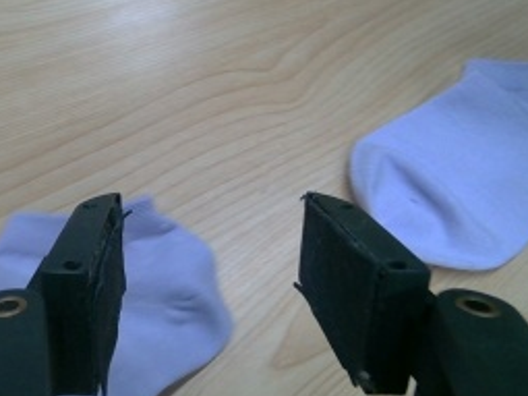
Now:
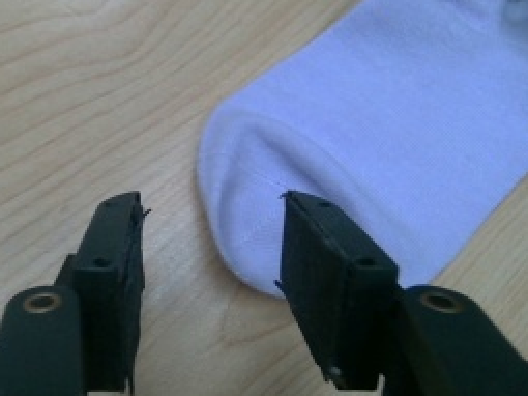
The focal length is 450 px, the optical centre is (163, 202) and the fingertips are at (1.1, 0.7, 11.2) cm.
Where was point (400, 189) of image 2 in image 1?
[482, 207]
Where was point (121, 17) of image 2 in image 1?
[287, 76]
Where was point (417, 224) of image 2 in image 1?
[494, 229]
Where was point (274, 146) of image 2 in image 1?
[400, 168]
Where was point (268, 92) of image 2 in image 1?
[390, 135]
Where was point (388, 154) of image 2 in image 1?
[472, 184]
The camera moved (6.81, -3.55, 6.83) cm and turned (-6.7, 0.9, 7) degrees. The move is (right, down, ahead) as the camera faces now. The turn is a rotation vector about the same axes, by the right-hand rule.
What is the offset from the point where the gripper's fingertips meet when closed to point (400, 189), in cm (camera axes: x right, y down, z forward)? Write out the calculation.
In image 1: (482, 207)
Lens distortion: small
With the camera's turn undone = (482, 207) rotated by (6.7, -0.9, -7) degrees = (470, 116)
Parallax in y = 116 - 189 = -73 px
Pixels from centre = 116 - 202 = -86 px
Depth = (focal length * move down - pixels from centre * move ahead) / parallax = (450 * (-3.55) - (-86) * 6.83) / (-73) = (-1597.5 - (-587.38)) / (-73) = -1010.12 / (-73) = 13.8 cm
Right of the camera = (x - centre x) * depth / focal length = (400 - 163) * 13.8 / 450 = 7.3 cm
Down from the camera = (y - centre y) * depth / focal length = (189 - 202) * 13.8 / 450 = -0.4 cm
From the fingertips = (right, down, depth) - fingertips = (7.3, -0.4, 13.8) - (1.1, 0.7, 11.2) = (6.2, -1.1, 2.6) cm
Between the fingers? no
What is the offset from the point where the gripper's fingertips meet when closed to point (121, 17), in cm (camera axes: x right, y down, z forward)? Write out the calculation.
In image 1: (287, 76)
Lens distortion: small
With the camera's turn undone = (287, 76) rotated by (6.7, -0.9, -7) degrees = (264, 3)
Parallax in x = 264 - 121 = 143 px
Pixels from centre = 264 - 163 = 101 px
Depth = (focal length * move right - pixels from centre * move ahead) / parallax = (450 * 6.81 - 101 * 6.83) / 143 = (3064.5 - 689.83) / 143 = 2374.67 / 143 = 16.6 cm
Right of the camera = (x - centre x) * depth / focal length = (121 - 163) * 16.6 / 450 = -1.5 cm
Down from the camera = (y - centre y) * depth / focal length = (17 - 202) * 16.6 / 450 = -6.8 cm
From the fingertips = (right, down, depth) - fingertips = (-1.5, -6.8, 16.6) - (1.1, 0.7, 11.2) = (-2.6, -7.5, 5.4) cm
Between the fingers? no
